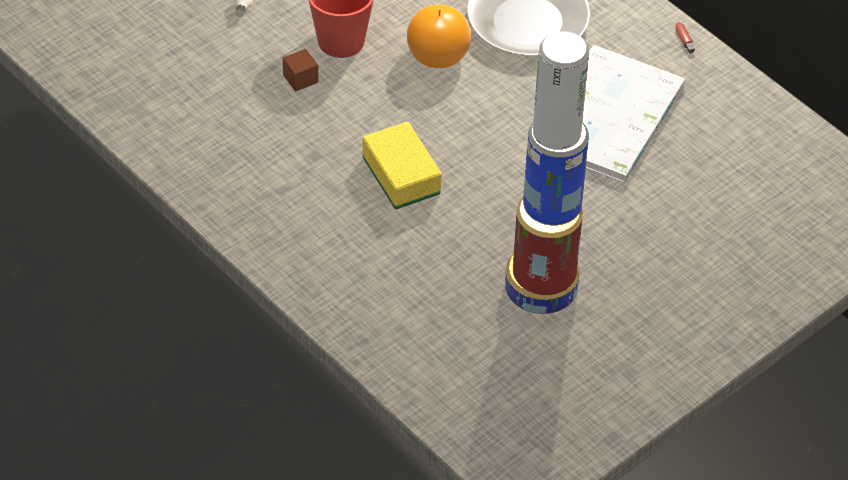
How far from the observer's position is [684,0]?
154.22 inches

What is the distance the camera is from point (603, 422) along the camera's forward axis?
2.899 meters

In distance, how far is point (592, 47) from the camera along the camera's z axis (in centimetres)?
325.7

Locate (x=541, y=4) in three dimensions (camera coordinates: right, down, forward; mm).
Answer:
(150, -300, 3319)

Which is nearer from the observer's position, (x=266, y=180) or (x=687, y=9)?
(x=266, y=180)

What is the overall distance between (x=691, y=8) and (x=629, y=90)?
2.421 feet

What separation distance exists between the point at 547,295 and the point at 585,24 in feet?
1.493

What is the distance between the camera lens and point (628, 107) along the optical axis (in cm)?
319.1

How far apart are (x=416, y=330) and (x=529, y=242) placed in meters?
0.177

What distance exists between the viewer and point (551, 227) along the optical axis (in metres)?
2.891

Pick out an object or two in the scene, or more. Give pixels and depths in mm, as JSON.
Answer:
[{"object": "book", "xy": [623, 110], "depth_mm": 3188}, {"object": "cube", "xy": [300, 70], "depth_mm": 3195}]

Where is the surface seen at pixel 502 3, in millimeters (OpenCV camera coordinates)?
(100, -301, 3319)

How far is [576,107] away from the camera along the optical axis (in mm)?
2752

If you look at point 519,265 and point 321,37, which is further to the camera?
point 321,37

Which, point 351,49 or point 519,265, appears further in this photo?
point 351,49

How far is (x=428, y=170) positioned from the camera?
3.086 meters

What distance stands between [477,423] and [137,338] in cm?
117.8

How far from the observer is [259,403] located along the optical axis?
3887mm
